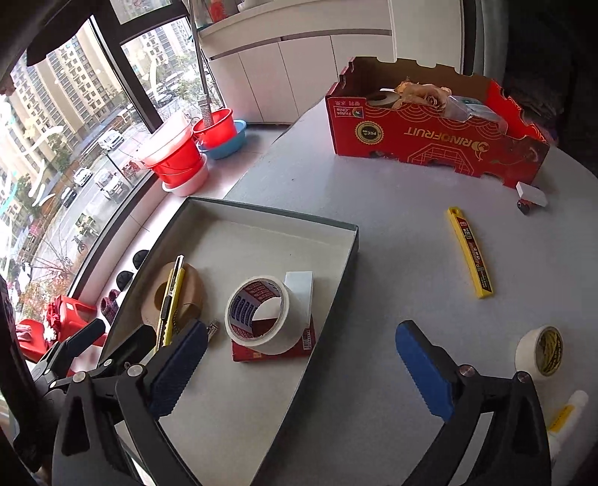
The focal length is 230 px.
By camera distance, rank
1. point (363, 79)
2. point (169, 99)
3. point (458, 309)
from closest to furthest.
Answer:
point (458, 309), point (363, 79), point (169, 99)

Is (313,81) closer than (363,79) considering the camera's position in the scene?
No

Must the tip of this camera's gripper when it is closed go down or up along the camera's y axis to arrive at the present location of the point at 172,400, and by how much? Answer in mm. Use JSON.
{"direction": "down", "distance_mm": 20}

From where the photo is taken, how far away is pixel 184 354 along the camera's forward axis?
8.2cm

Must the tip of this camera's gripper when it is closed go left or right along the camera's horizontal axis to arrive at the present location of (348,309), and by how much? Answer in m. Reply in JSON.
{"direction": "right", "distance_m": 0.038}

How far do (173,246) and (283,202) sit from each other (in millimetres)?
143

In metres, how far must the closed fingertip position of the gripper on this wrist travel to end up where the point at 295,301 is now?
0.027

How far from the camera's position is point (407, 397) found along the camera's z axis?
13.9cm

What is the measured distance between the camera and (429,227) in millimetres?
208

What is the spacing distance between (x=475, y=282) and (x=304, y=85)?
124.5cm

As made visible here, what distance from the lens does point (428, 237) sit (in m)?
0.203

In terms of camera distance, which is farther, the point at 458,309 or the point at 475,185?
the point at 475,185

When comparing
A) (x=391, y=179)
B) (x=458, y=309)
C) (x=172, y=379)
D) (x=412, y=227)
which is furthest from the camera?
(x=391, y=179)

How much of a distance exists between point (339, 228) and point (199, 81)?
1.639 m

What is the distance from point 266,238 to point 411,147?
20.4 centimetres

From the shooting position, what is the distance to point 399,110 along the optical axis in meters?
0.197

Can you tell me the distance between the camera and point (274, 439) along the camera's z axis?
0.118 metres

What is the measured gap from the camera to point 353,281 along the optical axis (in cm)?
19.8

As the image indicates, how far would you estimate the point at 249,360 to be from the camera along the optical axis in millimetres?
165

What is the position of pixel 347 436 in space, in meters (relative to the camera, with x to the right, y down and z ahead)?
(0.035, 0.138, 0.133)

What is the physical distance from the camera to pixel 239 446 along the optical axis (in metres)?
0.138

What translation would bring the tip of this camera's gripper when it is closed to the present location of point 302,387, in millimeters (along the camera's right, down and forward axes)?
(-1, 57, 15)

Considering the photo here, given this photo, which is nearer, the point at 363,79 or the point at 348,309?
the point at 348,309

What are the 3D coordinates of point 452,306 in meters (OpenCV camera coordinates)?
(0.130, 0.044, 0.165)

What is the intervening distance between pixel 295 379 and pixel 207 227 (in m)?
0.198

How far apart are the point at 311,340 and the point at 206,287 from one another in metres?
0.122

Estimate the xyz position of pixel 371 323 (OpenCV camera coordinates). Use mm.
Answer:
(57, 55, 176)
